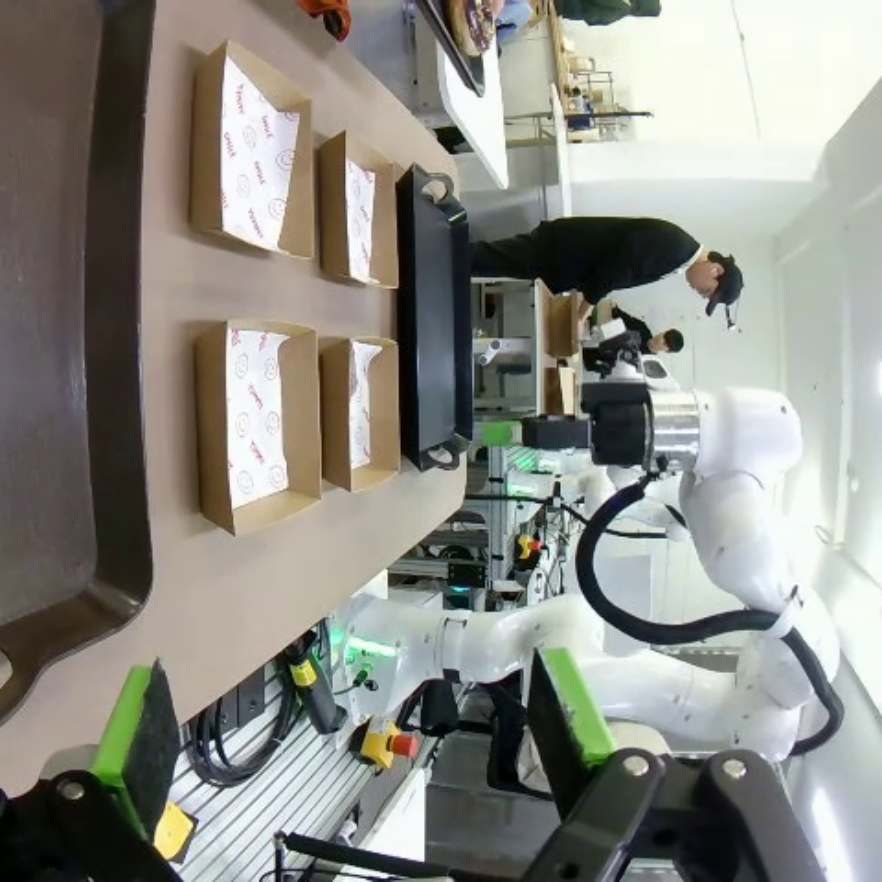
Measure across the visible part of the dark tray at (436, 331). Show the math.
Physical size: about 41.3 cm
Opposite edges: (432, 175), (437, 465)
Size in the image = sqrt((437 - 432)^2 + (465 - 175)^2) = 290 px
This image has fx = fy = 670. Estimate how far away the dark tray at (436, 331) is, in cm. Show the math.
Depth = focal length * physical size / size in the image = 670 * 41.3 / 290 = 95.4 cm
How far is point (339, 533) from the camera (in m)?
0.652
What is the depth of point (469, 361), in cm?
103.5
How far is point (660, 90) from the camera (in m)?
3.200
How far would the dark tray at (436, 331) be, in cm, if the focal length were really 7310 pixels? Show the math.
Depth = focal length * physical size / size in the image = 7310 * 41.3 / 290 = 1041.0 cm
